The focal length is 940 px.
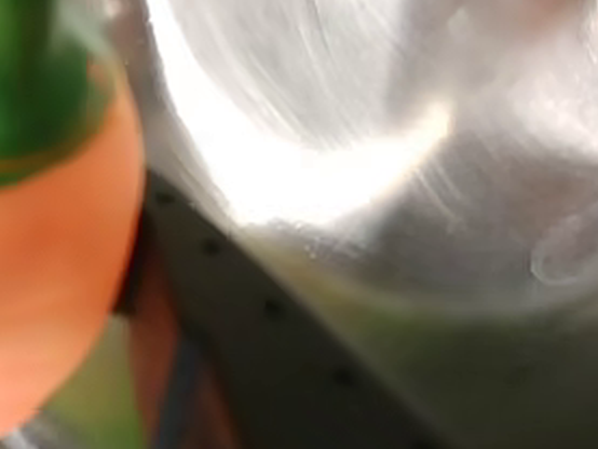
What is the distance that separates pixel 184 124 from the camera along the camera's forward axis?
0.808 ft

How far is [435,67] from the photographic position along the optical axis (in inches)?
7.61

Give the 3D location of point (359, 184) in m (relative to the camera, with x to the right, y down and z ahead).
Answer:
(0.014, -0.009, 0.221)

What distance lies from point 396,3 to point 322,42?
2.4 centimetres

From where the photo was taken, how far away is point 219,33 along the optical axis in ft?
0.75

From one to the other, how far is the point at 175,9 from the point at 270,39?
0.03 m

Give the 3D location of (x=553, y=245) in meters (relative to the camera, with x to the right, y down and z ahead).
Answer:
(0.054, 0.004, 0.190)

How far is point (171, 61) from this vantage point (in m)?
0.24

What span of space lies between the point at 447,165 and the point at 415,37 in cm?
2.9

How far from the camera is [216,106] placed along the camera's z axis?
0.782 feet

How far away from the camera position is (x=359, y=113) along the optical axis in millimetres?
212

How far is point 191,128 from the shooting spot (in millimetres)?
246

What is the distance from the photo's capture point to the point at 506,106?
185 mm

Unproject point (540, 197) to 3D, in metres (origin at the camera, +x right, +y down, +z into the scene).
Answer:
(0.051, -0.006, 0.188)

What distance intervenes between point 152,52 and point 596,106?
0.403 feet

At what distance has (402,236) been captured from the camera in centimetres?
21.7
